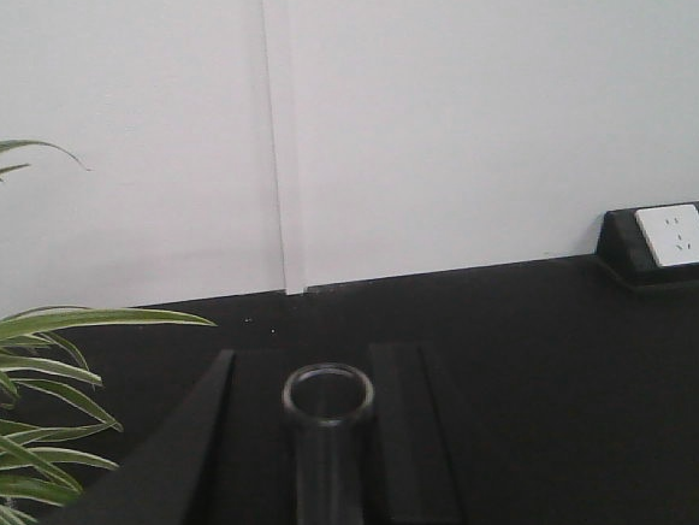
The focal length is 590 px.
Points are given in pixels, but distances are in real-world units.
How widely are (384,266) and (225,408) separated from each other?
72.7 centimetres

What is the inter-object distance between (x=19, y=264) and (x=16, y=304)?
0.060 metres

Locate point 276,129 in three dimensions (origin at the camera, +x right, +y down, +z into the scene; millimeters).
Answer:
(-85, -155, 682)

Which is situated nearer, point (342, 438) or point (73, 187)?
point (342, 438)

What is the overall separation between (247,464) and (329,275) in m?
0.724

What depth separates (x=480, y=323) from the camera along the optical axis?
739 millimetres

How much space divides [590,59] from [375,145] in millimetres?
273

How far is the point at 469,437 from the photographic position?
89 mm

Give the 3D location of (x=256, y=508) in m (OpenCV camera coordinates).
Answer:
(-0.012, 0.031, 0.077)

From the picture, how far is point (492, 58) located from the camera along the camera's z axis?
2.271ft

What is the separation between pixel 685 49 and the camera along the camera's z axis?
2.410ft

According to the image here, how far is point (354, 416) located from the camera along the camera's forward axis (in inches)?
3.68

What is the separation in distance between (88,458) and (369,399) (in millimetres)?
387

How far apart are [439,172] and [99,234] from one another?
16.93 inches

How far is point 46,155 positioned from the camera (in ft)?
2.125

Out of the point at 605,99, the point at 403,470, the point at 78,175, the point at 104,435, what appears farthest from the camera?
the point at 605,99

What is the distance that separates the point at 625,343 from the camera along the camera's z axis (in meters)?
0.706

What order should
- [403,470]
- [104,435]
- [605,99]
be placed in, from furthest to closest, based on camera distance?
[605,99] → [104,435] → [403,470]

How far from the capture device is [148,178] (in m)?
0.685

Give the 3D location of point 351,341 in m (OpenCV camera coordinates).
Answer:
(0.003, 0.095, 0.710)

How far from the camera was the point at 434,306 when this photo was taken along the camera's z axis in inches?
30.28

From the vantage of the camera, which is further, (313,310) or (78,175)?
(313,310)

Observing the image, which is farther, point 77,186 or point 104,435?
point 77,186
